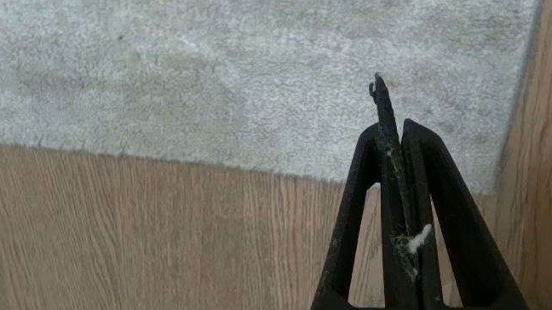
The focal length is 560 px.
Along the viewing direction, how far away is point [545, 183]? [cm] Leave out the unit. 47.5
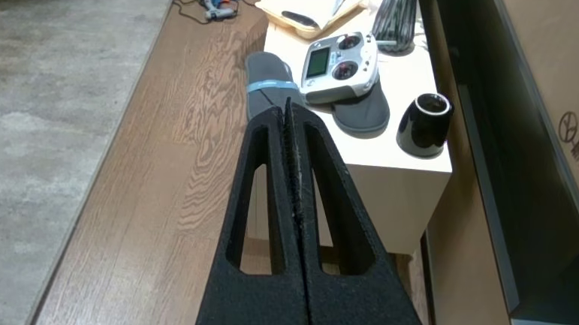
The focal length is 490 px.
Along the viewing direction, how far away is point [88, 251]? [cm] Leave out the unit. 117.6
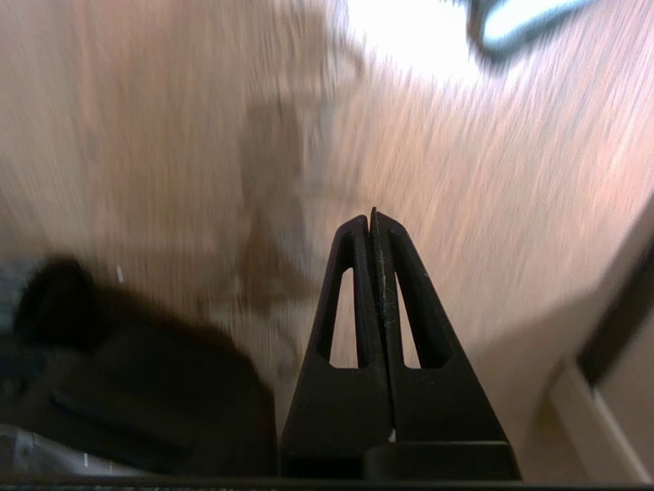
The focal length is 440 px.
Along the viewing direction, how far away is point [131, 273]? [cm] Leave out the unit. 51.6
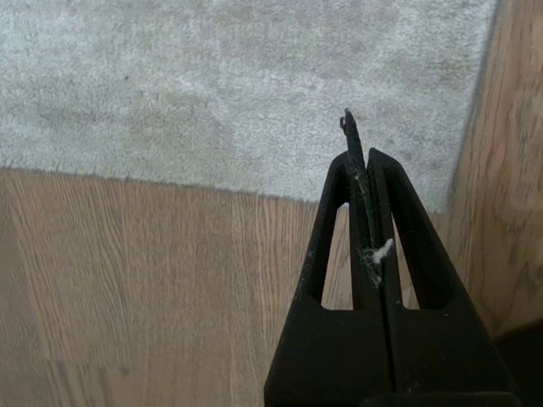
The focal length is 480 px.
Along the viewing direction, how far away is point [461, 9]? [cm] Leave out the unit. 39.4
